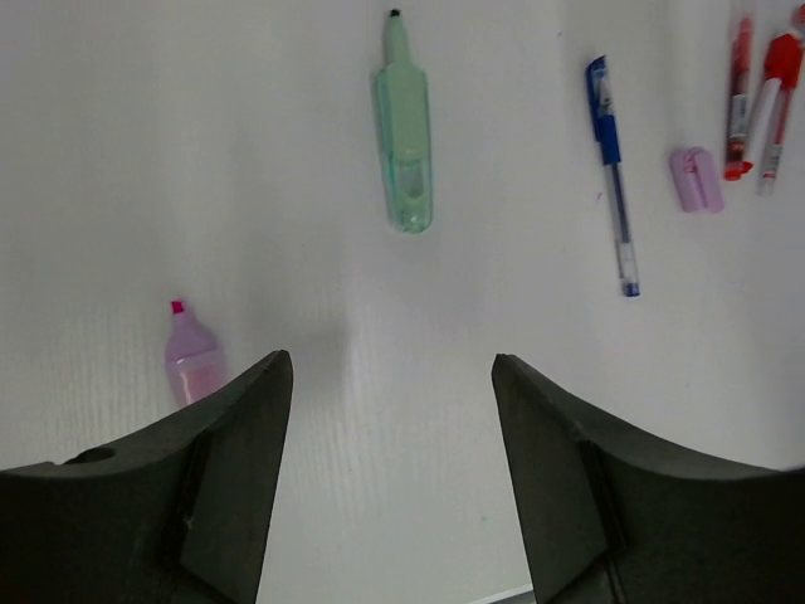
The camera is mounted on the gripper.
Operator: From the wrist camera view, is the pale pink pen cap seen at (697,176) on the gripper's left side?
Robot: No.
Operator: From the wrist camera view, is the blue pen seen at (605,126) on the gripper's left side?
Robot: No.
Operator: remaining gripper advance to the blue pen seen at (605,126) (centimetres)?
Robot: About 19.5 centimetres, forward only.
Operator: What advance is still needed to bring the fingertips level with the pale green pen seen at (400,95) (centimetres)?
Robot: 16.1 centimetres from the fingertips.
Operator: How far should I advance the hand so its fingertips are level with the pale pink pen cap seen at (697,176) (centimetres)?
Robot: I'd say 18.7 centimetres.
